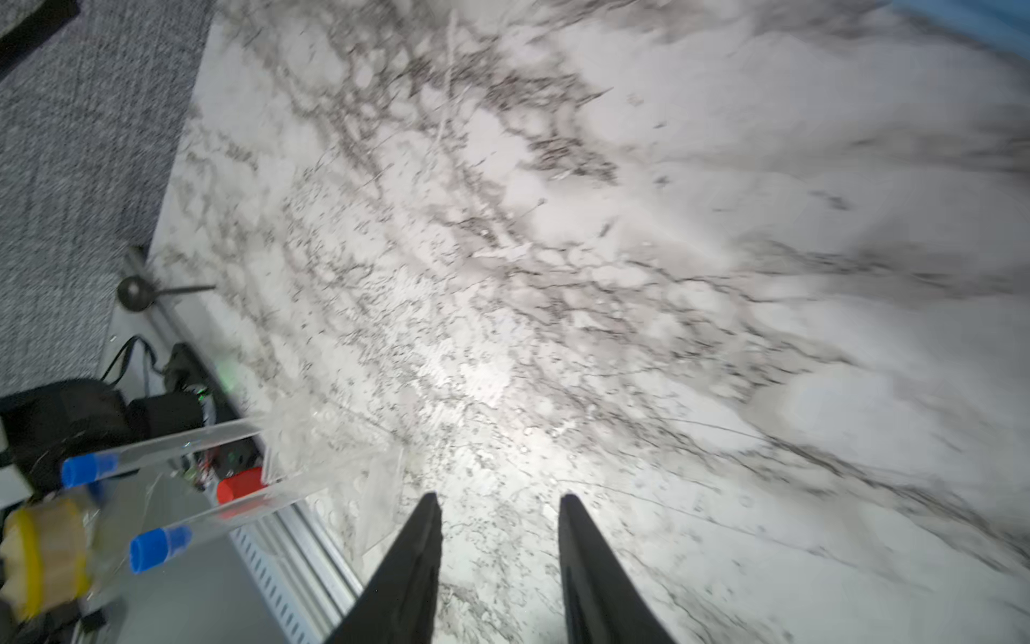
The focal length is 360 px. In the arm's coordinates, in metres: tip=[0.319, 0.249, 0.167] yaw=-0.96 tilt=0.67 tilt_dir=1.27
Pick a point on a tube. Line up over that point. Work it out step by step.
Tube: at (105, 463)
Where the gripper would land: (599, 401)
Offset right in the picture ≈ -0.267 m
Offset up in the picture ≈ -0.031 m
Picture right, in the arm's axes = (cos(yaw), sin(yaw)) = (cos(-0.96), sin(-0.96)) = (0.574, -0.819)
Picture up, in the arm's axes = (-sin(yaw), cos(yaw)) = (0.819, 0.574)
Move = offset right * picture right + offset up * picture up = -0.267 * (0.574, -0.819) + (-0.031) * (0.819, 0.574) = (-0.179, 0.201) m
Goal = tip + move = (0.319, 0.249) + (-0.179, 0.201) = (0.140, 0.450) m
Length of the move = sqrt((-0.179)^2 + 0.201^2) = 0.269 m
Already lined up (within 0.02 m)? 0.269 >= 0.02, so no
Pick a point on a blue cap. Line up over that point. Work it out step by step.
Blue cap: at (159, 544)
Where the gripper would land: (599, 401)
Offset right in the picture ≈ -0.184 m
Offset up in the picture ≈ -0.052 m
Picture right, in the arm's axes = (cos(yaw), sin(yaw)) = (cos(-0.96), sin(-0.96)) = (0.574, -0.819)
Picture up, in the arm's axes = (-sin(yaw), cos(yaw)) = (0.819, 0.574)
Move = offset right * picture right + offset up * picture up = -0.184 * (0.574, -0.819) + (-0.052) * (0.819, 0.574) = (-0.148, 0.121) m
Goal = tip + move = (0.319, 0.249) + (-0.148, 0.121) = (0.171, 0.370) m
Length of the move = sqrt((-0.148)^2 + 0.121^2) = 0.191 m
Already lined up (within 0.02 m)? 0.191 >= 0.02, so no
